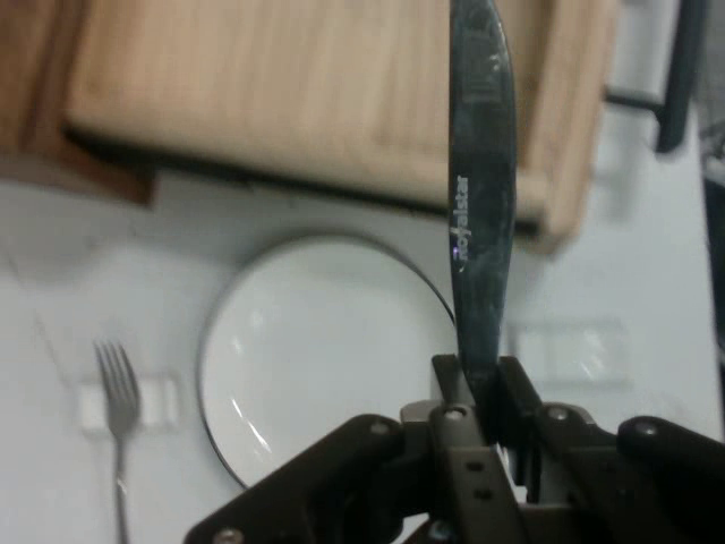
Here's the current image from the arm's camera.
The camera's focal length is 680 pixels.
what is distance of the spot at pixel (x=293, y=160) to the camera

Approximately 381 mm.

Under 90 mm from the camera, the knife at pixel (x=482, y=214)?

No.

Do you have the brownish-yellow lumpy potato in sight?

No.

i need the depth for the plate at pixel (x=330, y=353)

Looks like 465 mm.

